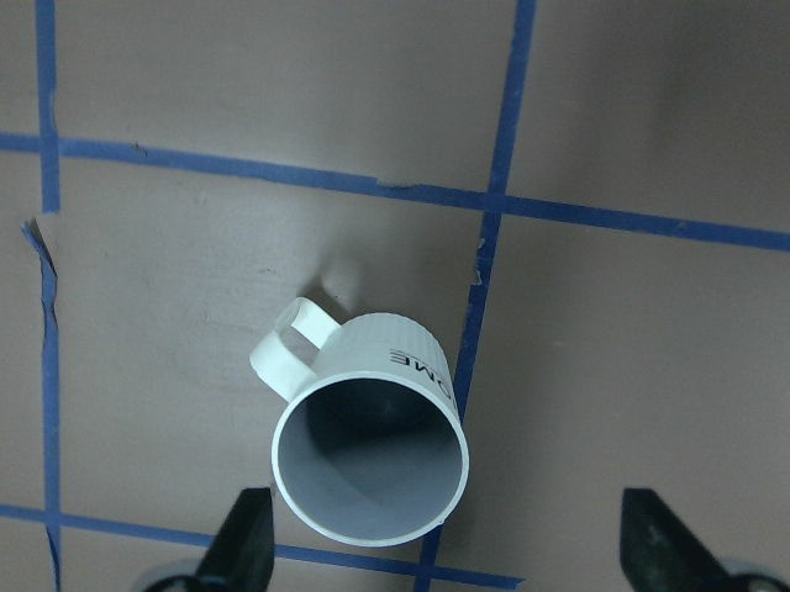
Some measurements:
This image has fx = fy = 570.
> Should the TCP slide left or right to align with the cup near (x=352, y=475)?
Should be left.
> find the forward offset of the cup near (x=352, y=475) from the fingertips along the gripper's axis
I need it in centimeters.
Roughly 10.3 centimeters ahead of the tips.
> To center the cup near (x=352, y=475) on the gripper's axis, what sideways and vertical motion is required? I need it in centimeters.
It's 3.4 centimeters to the left and 3.6 centimeters down in the gripper's frame.
